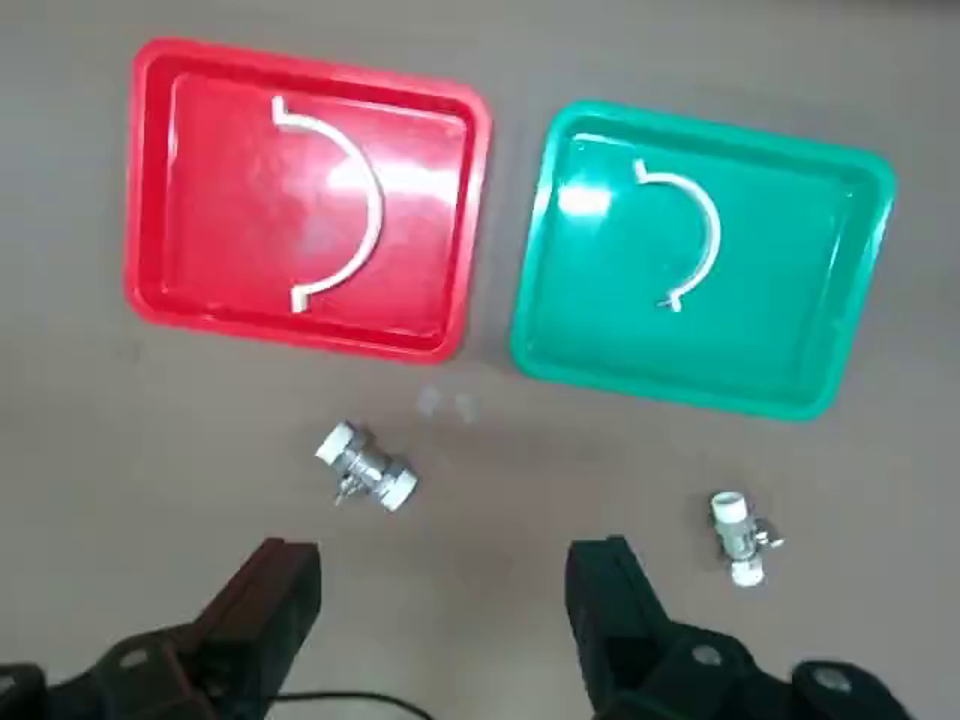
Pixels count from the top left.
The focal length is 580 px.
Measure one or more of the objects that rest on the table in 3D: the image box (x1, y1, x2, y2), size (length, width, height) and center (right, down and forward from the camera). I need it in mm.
- red plastic tray: [124, 39, 492, 363]; [332, 260, 26]; [-169, -146, 561] mm
- metal valve fitting: [316, 422, 418, 512]; [100, 68, 48]; [-121, 114, 599] mm
- green plastic tray: [512, 102, 896, 420]; [330, 261, 24]; [210, -90, 566] mm
- metal valve fitting: [711, 490, 784, 588]; [108, 63, 28]; [288, 188, 617] mm

